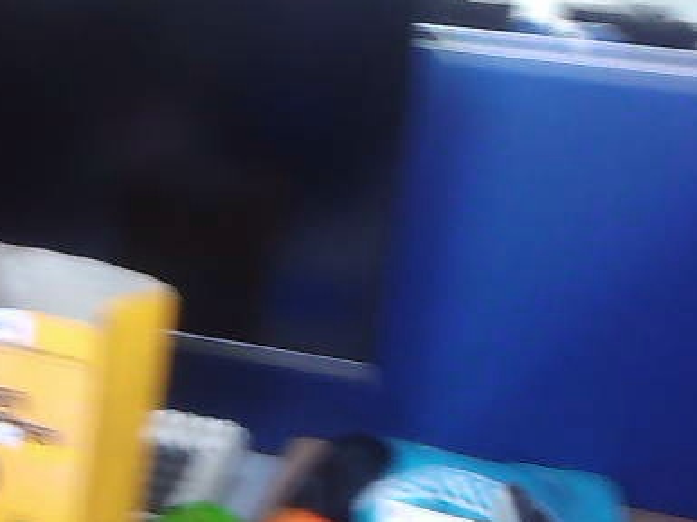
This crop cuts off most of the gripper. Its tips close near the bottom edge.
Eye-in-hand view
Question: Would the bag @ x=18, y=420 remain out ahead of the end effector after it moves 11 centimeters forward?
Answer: yep

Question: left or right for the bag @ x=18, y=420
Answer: It's left for the bag @ x=18, y=420.

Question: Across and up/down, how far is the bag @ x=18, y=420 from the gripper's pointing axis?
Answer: You'd move 17.0 centimeters left and 28.9 centimeters down.

